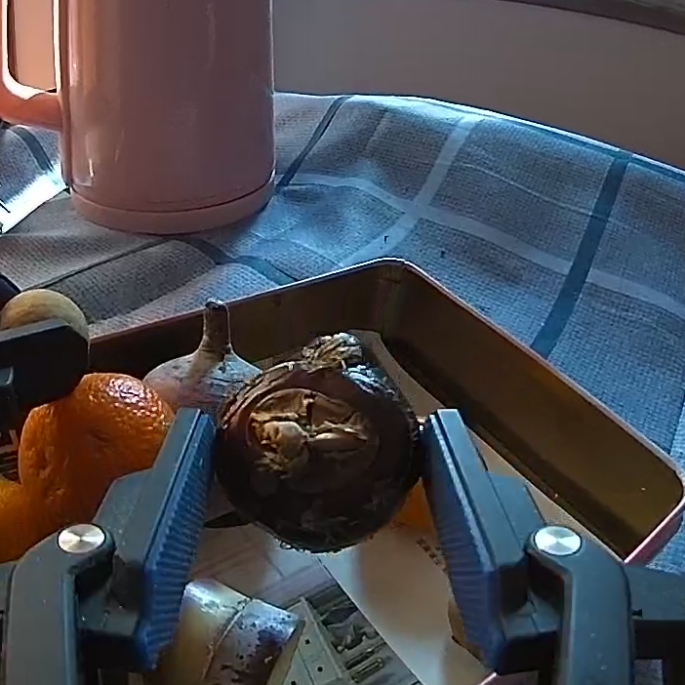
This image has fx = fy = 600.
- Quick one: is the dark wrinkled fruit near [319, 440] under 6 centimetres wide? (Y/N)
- Y.
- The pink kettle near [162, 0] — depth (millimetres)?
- 293 millimetres.
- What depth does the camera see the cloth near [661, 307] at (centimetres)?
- 27.4 centimetres.
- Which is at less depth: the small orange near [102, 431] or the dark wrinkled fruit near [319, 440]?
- The dark wrinkled fruit.
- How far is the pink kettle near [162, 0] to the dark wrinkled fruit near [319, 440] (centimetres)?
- 26.8 centimetres.
